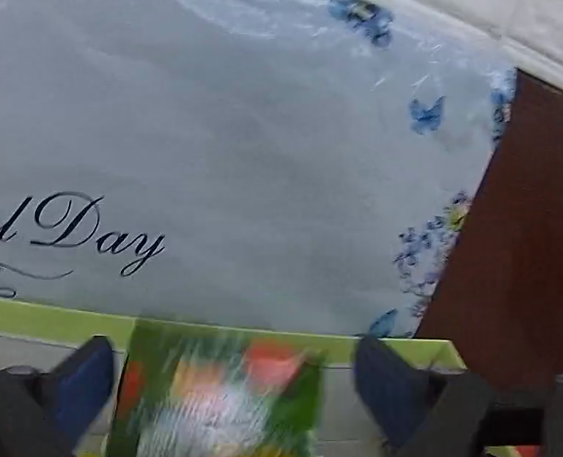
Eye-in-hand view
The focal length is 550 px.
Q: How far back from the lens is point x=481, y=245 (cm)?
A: 29.2 cm.
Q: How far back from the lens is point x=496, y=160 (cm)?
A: 26.6 cm.
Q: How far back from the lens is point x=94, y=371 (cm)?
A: 12.2 cm.
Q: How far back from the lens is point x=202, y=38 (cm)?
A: 19.1 cm.
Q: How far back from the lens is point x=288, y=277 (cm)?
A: 25.6 cm.
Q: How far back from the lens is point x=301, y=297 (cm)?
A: 26.5 cm.
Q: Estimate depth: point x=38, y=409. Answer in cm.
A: 8.2 cm.
